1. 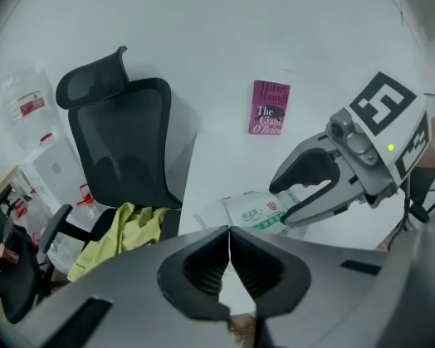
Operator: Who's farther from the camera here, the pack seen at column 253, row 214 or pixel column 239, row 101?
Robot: pixel column 239, row 101
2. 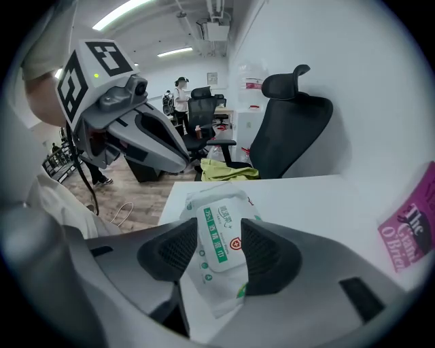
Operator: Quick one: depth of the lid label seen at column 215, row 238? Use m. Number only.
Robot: 0.128
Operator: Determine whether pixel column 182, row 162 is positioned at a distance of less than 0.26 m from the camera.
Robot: yes
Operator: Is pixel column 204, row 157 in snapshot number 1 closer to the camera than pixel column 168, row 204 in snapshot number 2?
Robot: no
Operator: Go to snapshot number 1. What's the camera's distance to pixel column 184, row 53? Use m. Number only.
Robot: 0.369
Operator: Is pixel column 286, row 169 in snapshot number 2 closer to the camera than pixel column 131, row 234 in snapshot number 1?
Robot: yes
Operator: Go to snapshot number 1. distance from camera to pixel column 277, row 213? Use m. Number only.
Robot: 0.201
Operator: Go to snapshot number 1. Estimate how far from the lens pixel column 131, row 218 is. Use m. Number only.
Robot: 0.565
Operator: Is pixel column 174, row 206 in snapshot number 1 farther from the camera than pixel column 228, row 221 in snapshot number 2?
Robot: yes
